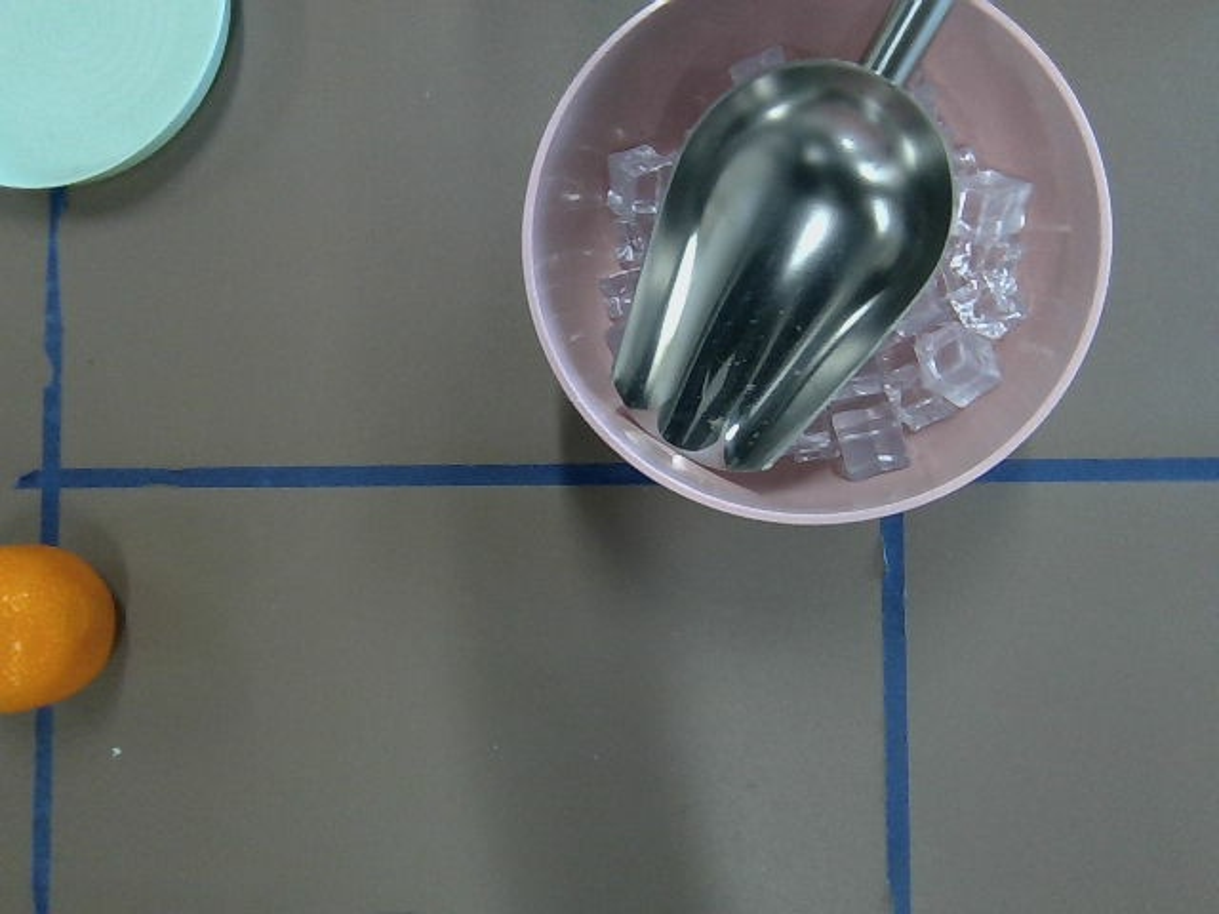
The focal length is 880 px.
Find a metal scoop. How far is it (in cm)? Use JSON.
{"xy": [806, 219], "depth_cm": 30.9}
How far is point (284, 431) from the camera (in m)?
0.42
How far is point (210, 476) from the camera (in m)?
0.43
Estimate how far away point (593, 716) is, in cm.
40.1
